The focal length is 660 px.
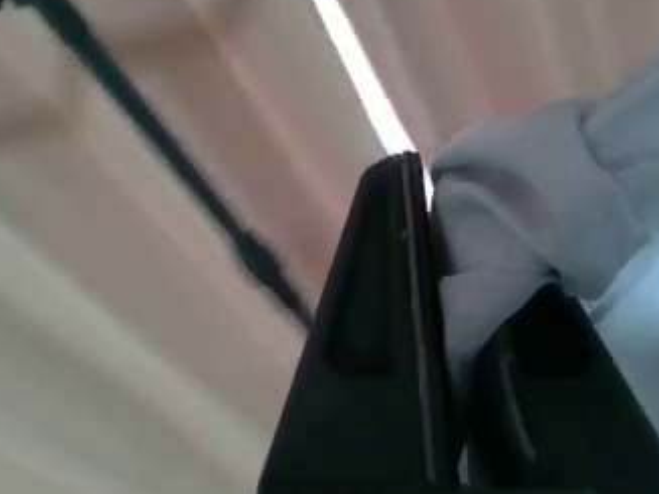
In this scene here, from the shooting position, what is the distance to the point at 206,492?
1151mm

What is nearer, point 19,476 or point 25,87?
point 25,87

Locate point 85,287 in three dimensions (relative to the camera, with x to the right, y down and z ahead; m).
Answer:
(-0.269, 0.042, 0.754)

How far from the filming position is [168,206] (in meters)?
0.76

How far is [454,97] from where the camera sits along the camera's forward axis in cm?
71.7

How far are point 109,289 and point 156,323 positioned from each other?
8.2cm

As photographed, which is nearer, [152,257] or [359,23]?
[359,23]

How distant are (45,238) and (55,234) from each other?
0.01 metres

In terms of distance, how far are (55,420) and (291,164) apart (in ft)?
1.57

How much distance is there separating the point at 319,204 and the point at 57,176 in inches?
11.78

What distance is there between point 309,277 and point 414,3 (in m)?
0.39

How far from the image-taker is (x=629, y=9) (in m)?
0.70

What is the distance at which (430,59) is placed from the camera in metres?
0.68

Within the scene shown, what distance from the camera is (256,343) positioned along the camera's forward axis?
935mm

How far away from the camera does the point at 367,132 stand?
71.0 cm

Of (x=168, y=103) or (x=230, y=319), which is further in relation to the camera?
(x=230, y=319)

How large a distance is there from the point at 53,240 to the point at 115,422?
365 mm

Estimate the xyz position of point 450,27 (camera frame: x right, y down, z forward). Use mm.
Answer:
(128, -232, 667)

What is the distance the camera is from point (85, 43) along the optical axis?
41.1 cm

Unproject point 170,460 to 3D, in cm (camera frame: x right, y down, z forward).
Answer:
(-24.5, 33.1, 106.7)

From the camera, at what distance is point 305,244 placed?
840 mm
